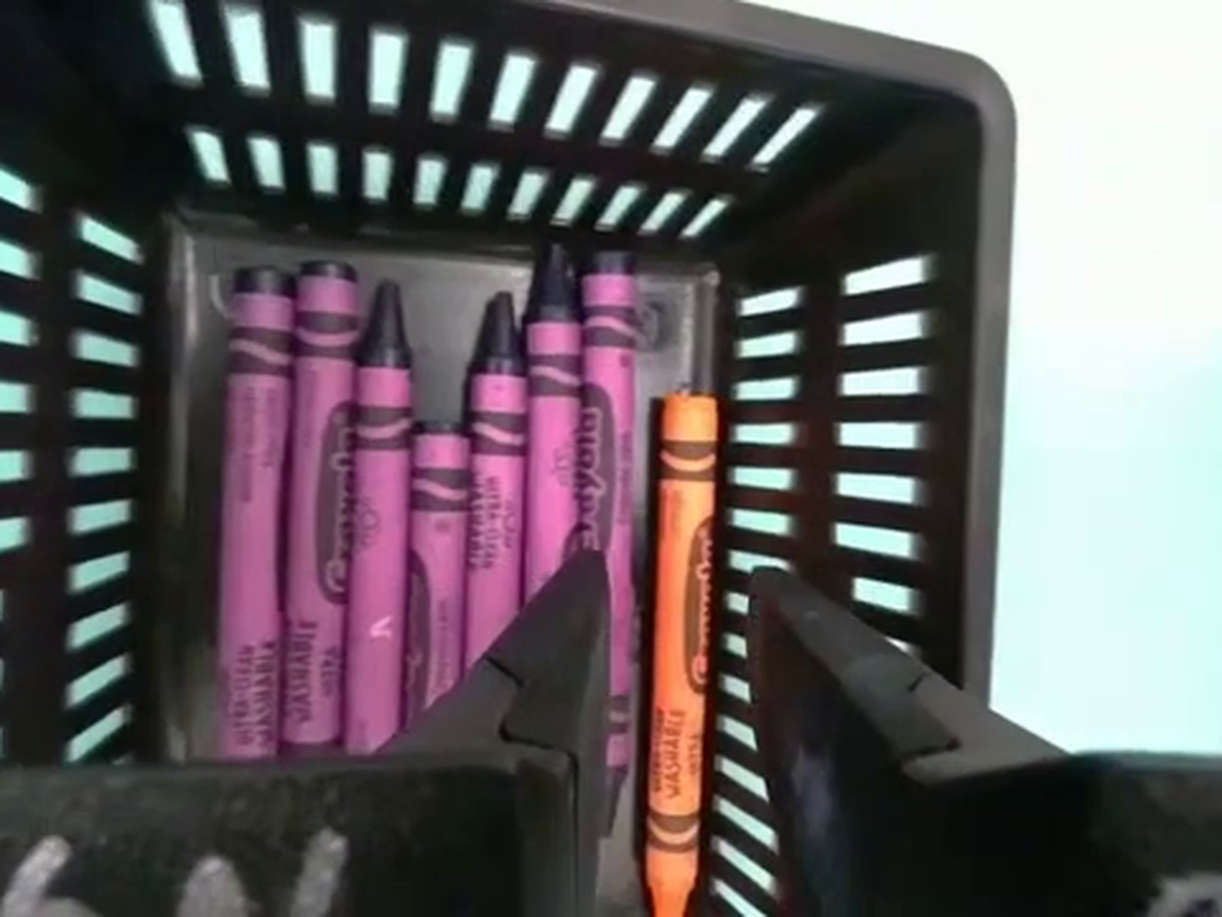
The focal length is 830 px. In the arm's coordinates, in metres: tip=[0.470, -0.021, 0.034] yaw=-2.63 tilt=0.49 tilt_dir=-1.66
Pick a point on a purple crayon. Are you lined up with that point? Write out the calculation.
Purple crayon: pixel (258, 334)
Spot straight below the gripper: (614, 578)
Offset right in the picture ≈ -0.057 m
Offset up in the picture ≈ 0.038 m
Picture right, in the arm's axes = (cos(yaw), sin(yaw)) = (cos(-2.63), sin(-2.63)) = (-0.872, -0.490)
Picture up, in the arm's axes = (-sin(yaw), cos(yaw)) = (0.490, -0.872)
Move = offset right · picture right + offset up · picture up = -0.057 · (-0.872, -0.490) + 0.038 · (0.490, -0.872) = (0.068, -0.005) m
Target = tip + move = (0.470, -0.021) + (0.068, -0.005) = (0.538, -0.026) m
Distance to move = √(0.068² + (-0.005)²) = 0.068 m
Lined up (within 0.02 m)? 0.068 ≥ 0.02, so no
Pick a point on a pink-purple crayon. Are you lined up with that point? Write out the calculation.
Pink-purple crayon: pixel (383, 383)
Spot straight below the gripper: (614, 578)
Offset right in the picture ≈ -0.039 m
Offset up in the picture ≈ 0.031 m
Picture right, in the arm's axes = (cos(yaw), sin(yaw)) = (cos(-2.63), sin(-2.63)) = (-0.872, -0.490)
Picture up, in the arm's axes = (-sin(yaw), cos(yaw)) = (0.490, -0.872)
Move = offset right · picture right + offset up · picture up = -0.039 · (-0.872, -0.490) + 0.031 · (0.490, -0.872) = (0.049, -0.008) m
Target = tip + move = (0.470, -0.021) + (0.049, -0.008) = (0.519, -0.029) m
Distance to move = √(0.049² + (-0.008)²) = 0.050 m
Lined up (within 0.02 m)? 0.050 ≥ 0.02, so no
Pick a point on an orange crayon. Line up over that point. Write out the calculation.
Orange crayon: pixel (688, 436)
Spot straight below the gripper: (614, 578)
Offset right in the picture ≈ 0.012 m
Offset up in the picture ≈ 0.024 m
Picture right, in the arm's axes = (cos(yaw), sin(yaw)) = (cos(-2.63), sin(-2.63)) = (-0.872, -0.490)
Picture up, in the arm's axes = (-sin(yaw), cos(yaw)) = (0.490, -0.872)
Move = offset right · picture right + offset up · picture up = 0.012 · (-0.872, -0.490) + 0.024 · (0.490, -0.872) = (0.001, -0.027) m
Target = tip + move = (0.470, -0.021) + (0.001, -0.027) = (0.471, -0.048) m
Distance to move = √(0.001² + (-0.027)²) = 0.027 m
Lined up to begin with (within 0.02 m)? 0.027 ≥ 0.02, so no
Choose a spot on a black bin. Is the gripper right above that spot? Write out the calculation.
Black bin: pixel (795, 230)
Spot straight below the gripper: (614, 578)
Offset right in the picture ≈ 0.025 m
Offset up in the picture ≈ 0.056 m
Picture right, in the arm's axes = (cos(yaw), sin(yaw)) = (cos(-2.63), sin(-2.63)) = (-0.872, -0.490)
Picture up, in the arm's axes = (-sin(yaw), cos(yaw)) = (0.490, -0.872)
Move = offset right · picture right + offset up · picture up = 0.025 · (-0.872, -0.490) + 0.056 · (0.490, -0.872) = (0.006, -0.061) m
Target = tip + move = (0.470, -0.021) + (0.006, -0.061) = (0.476, -0.082) m
Distance to move = √(0.006² + (-0.061)²) = 0.061 m
Lined up (within 0.02 m)? 0.061 ≥ 0.02, so no
